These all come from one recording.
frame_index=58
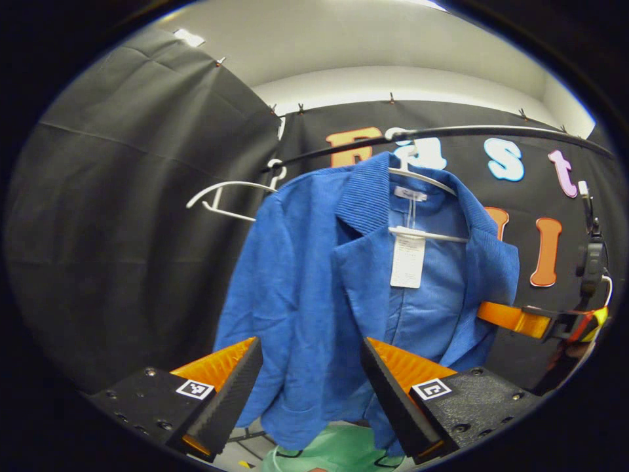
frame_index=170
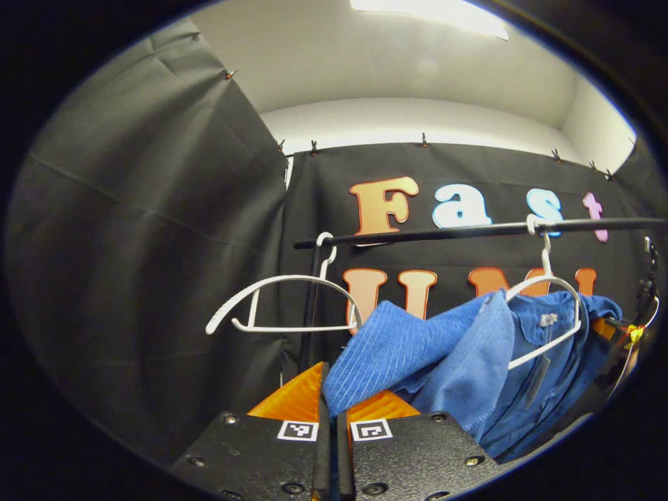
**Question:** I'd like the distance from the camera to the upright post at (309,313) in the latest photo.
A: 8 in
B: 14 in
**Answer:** B: 14 in

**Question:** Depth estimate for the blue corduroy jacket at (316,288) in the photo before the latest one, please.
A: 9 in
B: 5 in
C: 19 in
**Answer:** A: 9 in

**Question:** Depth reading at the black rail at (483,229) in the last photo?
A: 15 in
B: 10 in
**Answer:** B: 10 in

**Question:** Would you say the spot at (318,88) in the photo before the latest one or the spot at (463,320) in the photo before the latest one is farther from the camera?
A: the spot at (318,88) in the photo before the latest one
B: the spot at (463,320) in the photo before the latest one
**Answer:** A: the spot at (318,88) in the photo before the latest one

